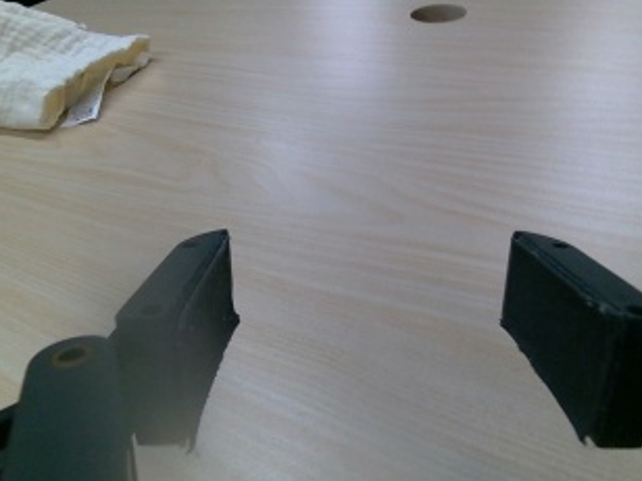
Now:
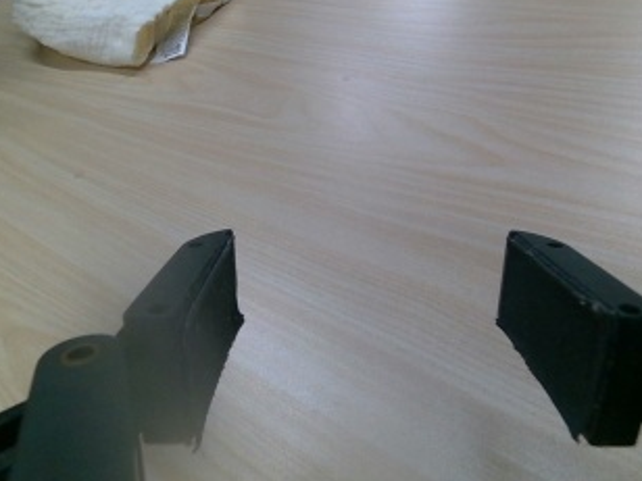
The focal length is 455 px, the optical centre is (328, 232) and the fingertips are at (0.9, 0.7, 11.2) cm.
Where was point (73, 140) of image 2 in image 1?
out of view
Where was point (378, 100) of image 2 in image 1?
[289, 162]
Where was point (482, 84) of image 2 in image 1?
[385, 145]
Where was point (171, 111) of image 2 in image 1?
[80, 175]
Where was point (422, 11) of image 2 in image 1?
[330, 77]
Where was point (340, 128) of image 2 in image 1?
[253, 189]
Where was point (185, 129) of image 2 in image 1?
[93, 194]
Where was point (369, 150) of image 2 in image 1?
[280, 211]
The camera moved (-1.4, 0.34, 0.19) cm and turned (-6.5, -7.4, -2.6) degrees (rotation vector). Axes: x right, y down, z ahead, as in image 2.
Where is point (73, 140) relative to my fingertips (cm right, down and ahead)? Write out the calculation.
Match in image 1: out of view, so can't triangulate
Depth by eye ~ 27.6 cm
Right of the camera = (x - centre x) * depth / focal length = (73 - 328) * 27.6 / 455 = -15.5 cm
Down from the camera = (y - centre y) * depth / focal length = (140 - 232) * 27.6 / 455 = -5.6 cm
Offset = (right, down, depth) - fingertips = (-15.5, -5.6, 27.6) - (0.9, 0.7, 11.2) = (-16.4, -6.3, 16.4) cm
Is that point where the fingertips would close? no
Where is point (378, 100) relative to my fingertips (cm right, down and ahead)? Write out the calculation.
Match in image 1: (289, 162)
Lens distortion: small
Without the rotation = (289, 162) rotated by (6.5, 7.4, 2.6) degrees = (352, 108)
Parallax in x = 352 - 378 = -26 px
Pixels from centre = 352 - 328 = 24 px
Depth = (focal length * move right - pixels from centre * move ahead) / parallax = (455 * (-1.4) - 24 * 0.19) / (-26) = (-637 - 4.56) / (-26) = -641.56 / (-26) = 24.7 cm
Right of the camera = (x - centre x) * depth / focal length = (378 - 328) * 24.7 / 455 = 2.7 cm
Down from the camera = (y - centre y) * depth / focal length = (100 - 232) * 24.7 / 455 = -7.2 cm
Offset = (right, down, depth) - fingertips = (2.7, -7.2, 24.7) - (0.9, 0.7, 11.2) = (1.8, -7.9, 13.5) cm
Is that point where the fingertips would close? no
